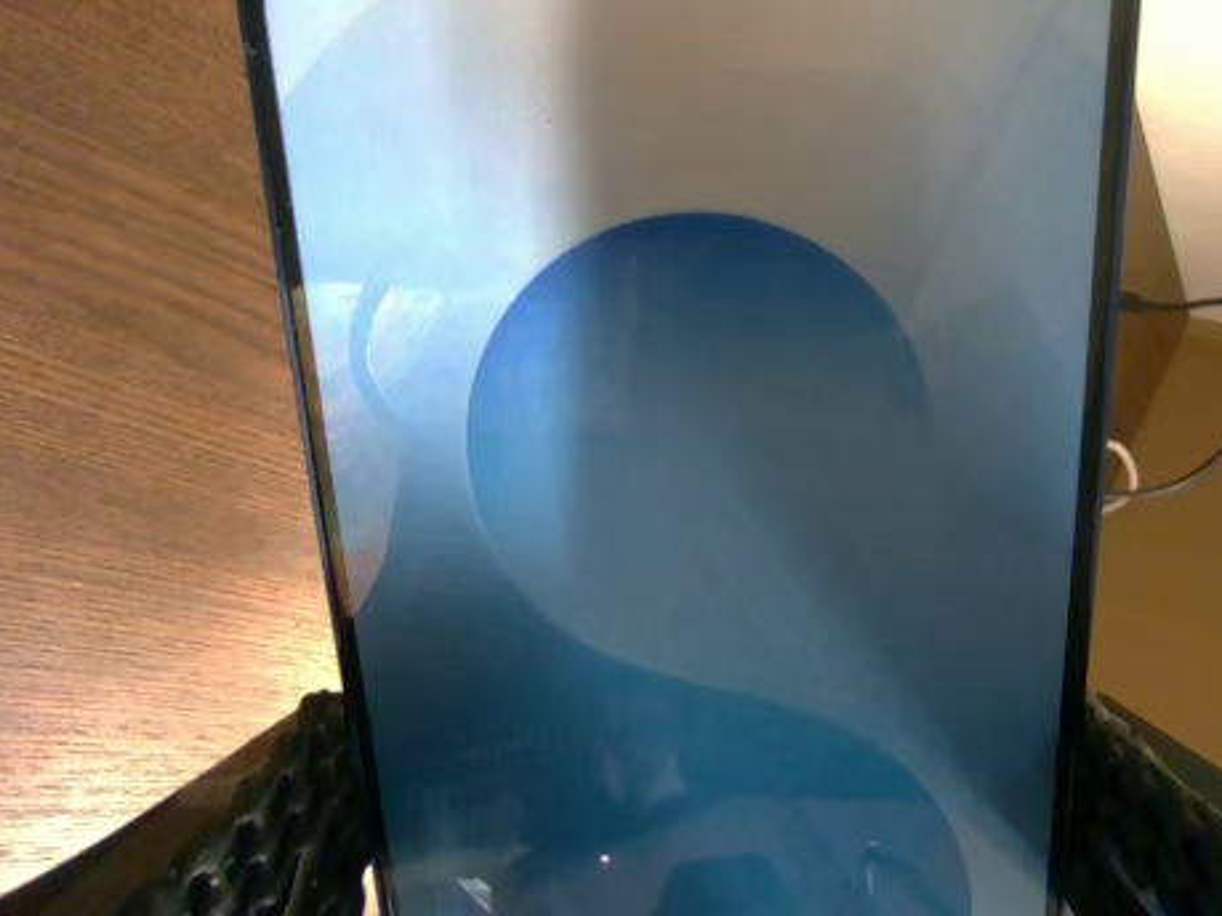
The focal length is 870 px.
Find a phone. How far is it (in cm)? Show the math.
Position in the image: (696, 198)
Edges: (307, 436), (1100, 436)
Size in pixels = 1100 - 307 = 793 px
Real size ~ 7.5 cm
Distance from the camera = focal length * real size / size in pixels = 870 * 7.5 / 793 = 8.2 cm
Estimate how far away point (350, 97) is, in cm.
7.5
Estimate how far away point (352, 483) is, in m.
0.083
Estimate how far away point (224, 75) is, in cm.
21.3
